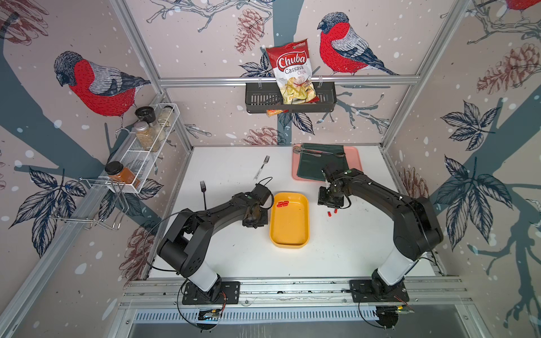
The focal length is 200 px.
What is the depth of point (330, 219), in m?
0.939
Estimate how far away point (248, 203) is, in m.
0.640
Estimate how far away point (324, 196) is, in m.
0.817
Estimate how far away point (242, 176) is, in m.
1.095
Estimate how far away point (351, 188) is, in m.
0.646
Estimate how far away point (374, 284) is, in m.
0.671
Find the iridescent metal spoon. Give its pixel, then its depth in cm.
(298, 150), 120.5 cm
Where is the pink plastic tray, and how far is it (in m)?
(353, 154), 1.179 m
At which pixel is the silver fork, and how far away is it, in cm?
(266, 160), 115.8 cm
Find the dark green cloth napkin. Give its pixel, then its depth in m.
(316, 168), 1.119 m
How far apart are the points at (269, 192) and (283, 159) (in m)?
0.420
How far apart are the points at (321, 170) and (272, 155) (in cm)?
44.1
